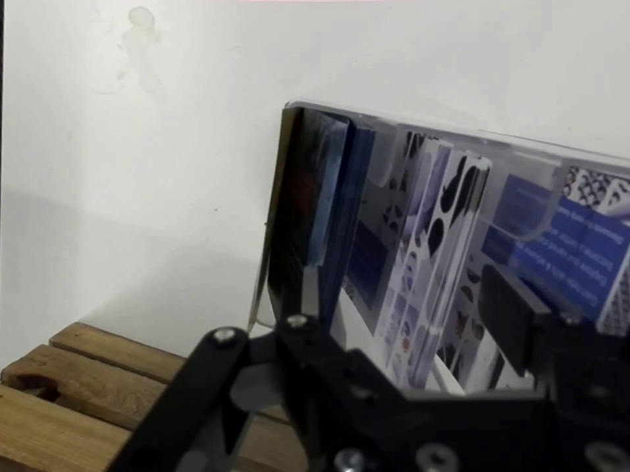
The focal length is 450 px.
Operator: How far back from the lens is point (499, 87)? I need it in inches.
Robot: Estimated at 12.0 in.
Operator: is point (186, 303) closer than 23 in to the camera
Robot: yep
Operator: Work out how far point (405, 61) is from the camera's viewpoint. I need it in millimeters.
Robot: The depth is 310 mm.
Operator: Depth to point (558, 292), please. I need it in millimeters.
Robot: Close to 154 mm.
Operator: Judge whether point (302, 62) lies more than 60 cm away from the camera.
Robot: nope
